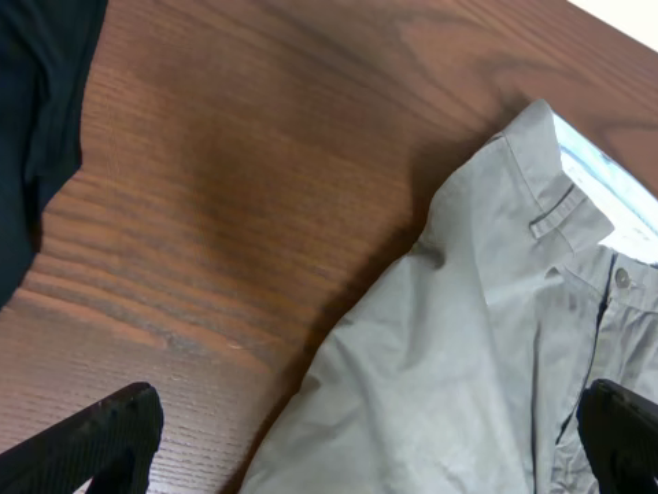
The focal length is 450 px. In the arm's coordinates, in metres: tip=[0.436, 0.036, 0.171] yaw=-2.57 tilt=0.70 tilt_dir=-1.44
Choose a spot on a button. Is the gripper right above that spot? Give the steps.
Button: at (623, 280)
Spot straight below the gripper: (266, 352)
Offset right in the picture: about 0.266 m
Offset up in the picture: about 0.051 m
Picture right, in the arm's axes = (cos(yaw), sin(yaw)) = (cos(-2.57), sin(-2.57)) = (-0.841, -0.541)
Picture up, in the arm's axes = (-sin(yaw), cos(yaw)) = (0.541, -0.841)
Move = offset right * picture right + offset up * picture up = 0.266 * (-0.841, -0.541) + 0.051 * (0.541, -0.841) = (-0.196, -0.187) m
New position = tip + move = (0.436, 0.036) + (-0.196, -0.187) = (0.240, -0.151) m
Distance to move = sqrt((-0.196)^2 + (-0.187)^2) = 0.271 m
Lined up (within 0.02 m)? 0.271 >= 0.02, so no
